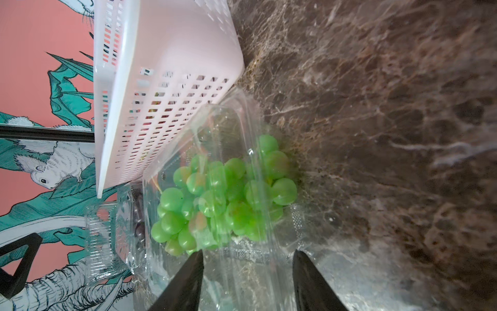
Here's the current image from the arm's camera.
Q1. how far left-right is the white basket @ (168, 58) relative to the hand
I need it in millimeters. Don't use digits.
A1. fifty millimetres to the left

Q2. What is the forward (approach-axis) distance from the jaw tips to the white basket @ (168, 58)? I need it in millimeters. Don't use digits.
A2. sixty-two millimetres

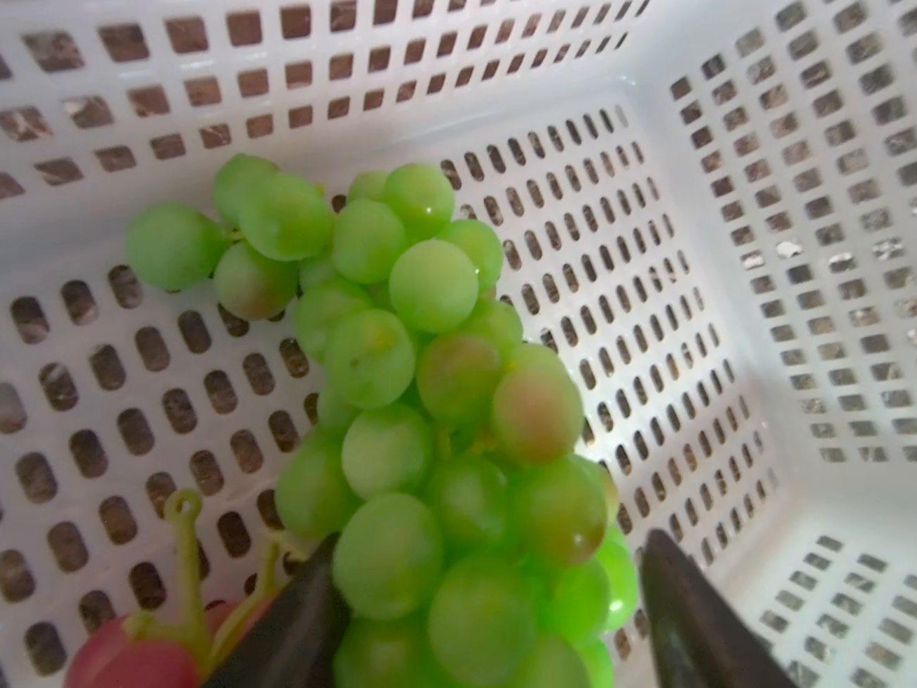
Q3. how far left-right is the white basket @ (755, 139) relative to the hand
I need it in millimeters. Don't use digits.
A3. one hundred millimetres to the right

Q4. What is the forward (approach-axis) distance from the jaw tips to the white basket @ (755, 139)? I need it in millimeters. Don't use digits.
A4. one hundred twenty-three millimetres

